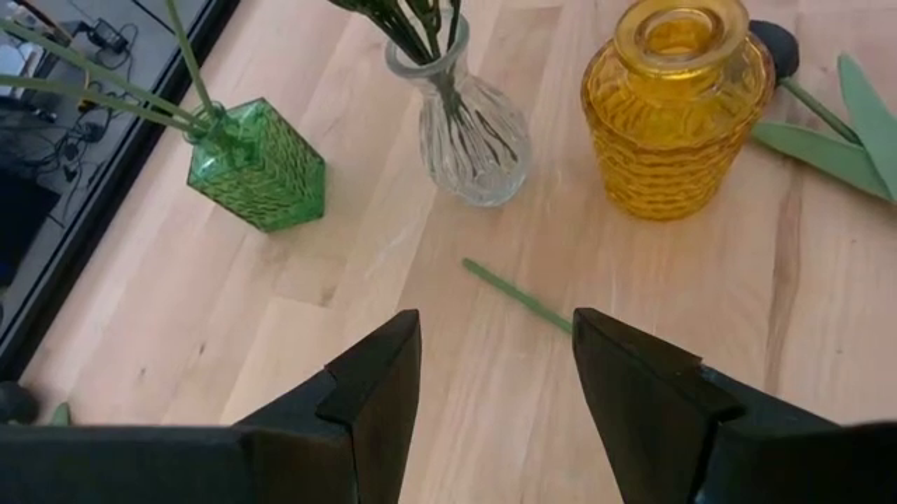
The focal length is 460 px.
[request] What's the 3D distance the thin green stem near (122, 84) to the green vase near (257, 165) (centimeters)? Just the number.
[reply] 7.6
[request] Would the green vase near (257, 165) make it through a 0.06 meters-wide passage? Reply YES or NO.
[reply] NO.
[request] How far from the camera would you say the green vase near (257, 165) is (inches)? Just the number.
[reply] 10.5
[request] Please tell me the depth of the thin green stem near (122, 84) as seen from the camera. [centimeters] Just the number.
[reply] 23.6
